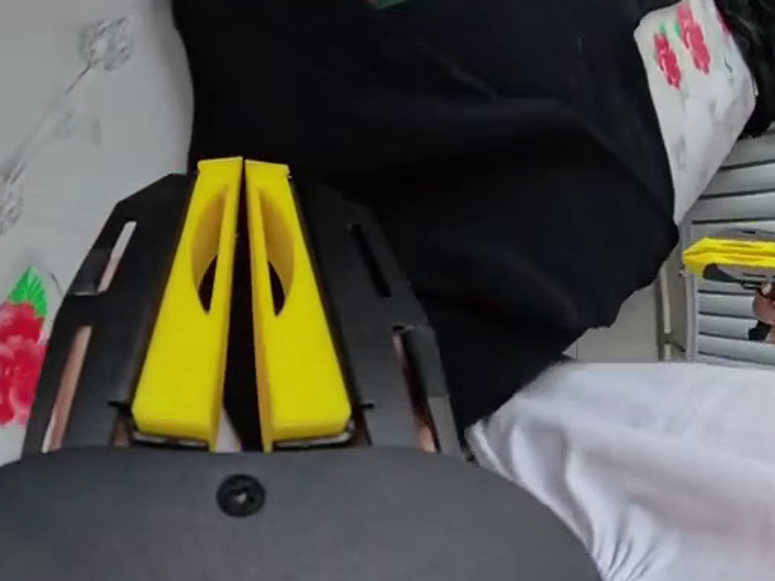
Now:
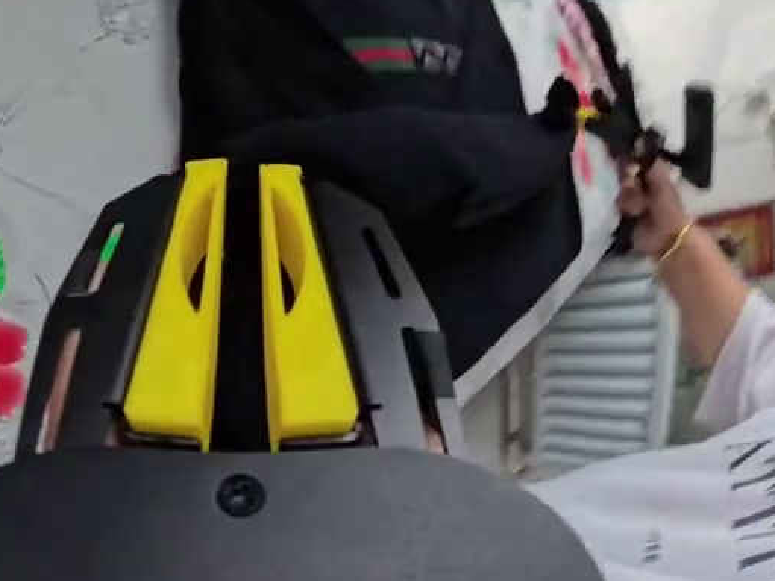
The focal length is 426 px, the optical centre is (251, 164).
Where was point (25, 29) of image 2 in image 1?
[19, 84]
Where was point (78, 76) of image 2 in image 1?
[74, 113]
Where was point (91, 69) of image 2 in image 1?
[85, 101]
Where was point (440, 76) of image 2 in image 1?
out of view
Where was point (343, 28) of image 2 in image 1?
out of view
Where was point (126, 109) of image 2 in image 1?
[124, 131]
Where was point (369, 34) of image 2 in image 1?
out of view
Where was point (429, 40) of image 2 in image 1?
out of view
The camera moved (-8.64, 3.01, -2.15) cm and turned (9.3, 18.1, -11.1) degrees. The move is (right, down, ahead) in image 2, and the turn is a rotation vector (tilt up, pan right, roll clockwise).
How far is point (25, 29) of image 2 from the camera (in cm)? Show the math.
Same point in image 1: (19, 84)
Lens distortion: too large to triangulate
Estimated depth: about 23.6 cm
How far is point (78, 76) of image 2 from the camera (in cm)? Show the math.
Same point in image 1: (74, 113)
Lens distortion: too large to triangulate
Estimated depth: about 24.9 cm
